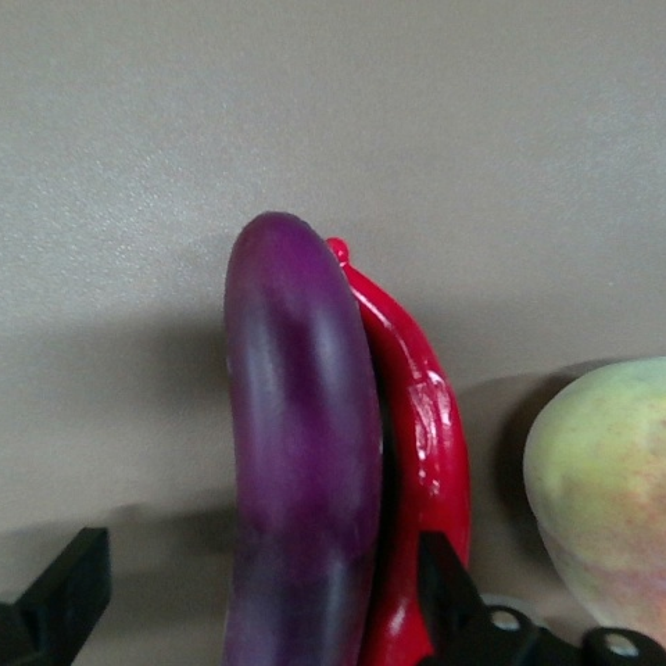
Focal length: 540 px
How far off is the eggplant seen at column 299, row 360 from the hand's fingertips?
~7.4cm
For alignment with the peach seen at column 632, row 461, how much vertical motion in the tool frame does the gripper need?
up: 3.4cm
am i left of the peach seen at column 632, row 461
Return a boolean.
true
